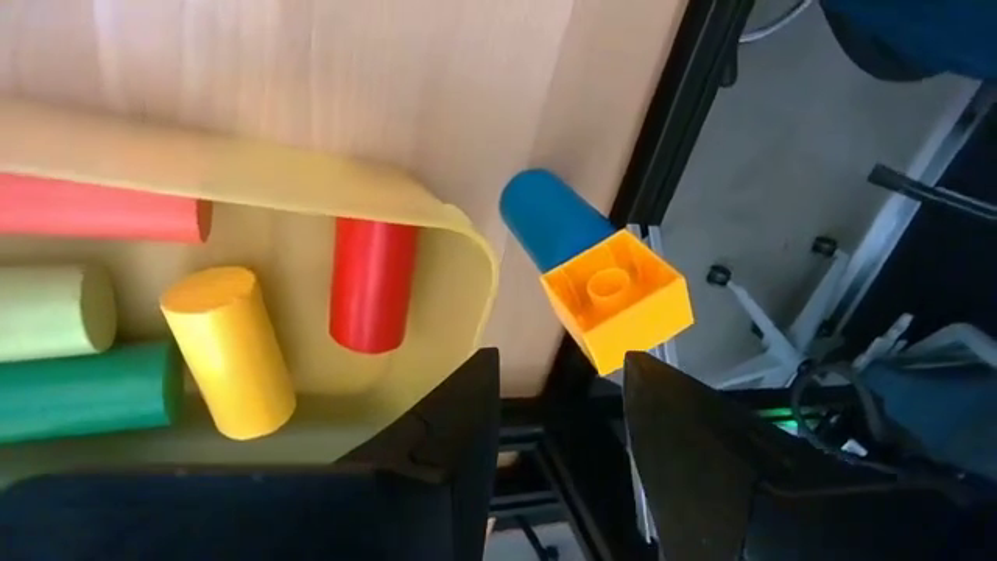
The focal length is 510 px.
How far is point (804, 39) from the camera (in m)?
1.098
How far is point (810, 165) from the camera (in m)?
1.310
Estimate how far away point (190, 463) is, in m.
0.188
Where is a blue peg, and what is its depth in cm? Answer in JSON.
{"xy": [555, 218], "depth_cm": 18.0}
